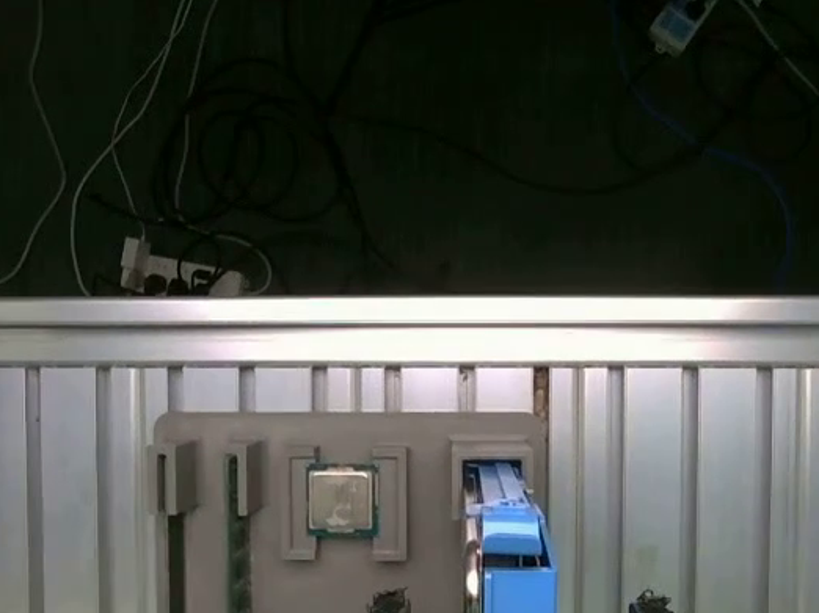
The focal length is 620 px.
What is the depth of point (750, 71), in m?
1.13
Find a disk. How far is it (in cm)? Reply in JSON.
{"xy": [513, 579], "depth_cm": 17.5}
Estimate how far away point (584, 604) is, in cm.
33.4
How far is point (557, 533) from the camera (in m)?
0.33
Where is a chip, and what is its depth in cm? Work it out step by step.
Pixel: (339, 499)
Endpoints: (308, 500), (375, 500)
Apparent size = 375 − 308 = 67 px
Physical size ≈ 3.5 cm
Distance = focal length × physical size ÷ apparent size = 620 × 3.5 ÷ 67 = 32.4 cm
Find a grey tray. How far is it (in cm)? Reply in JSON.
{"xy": [429, 439], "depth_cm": 32.6}
